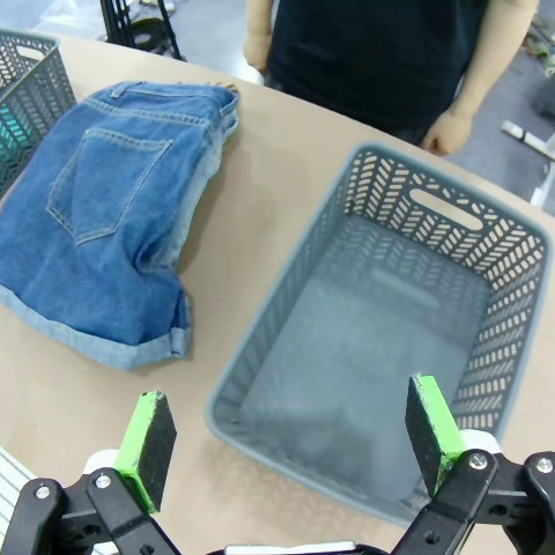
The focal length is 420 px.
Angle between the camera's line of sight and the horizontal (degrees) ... 68
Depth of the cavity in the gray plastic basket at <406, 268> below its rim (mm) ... 119
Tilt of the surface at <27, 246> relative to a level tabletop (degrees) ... 23
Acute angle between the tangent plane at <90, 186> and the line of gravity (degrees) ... 87
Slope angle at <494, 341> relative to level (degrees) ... 89
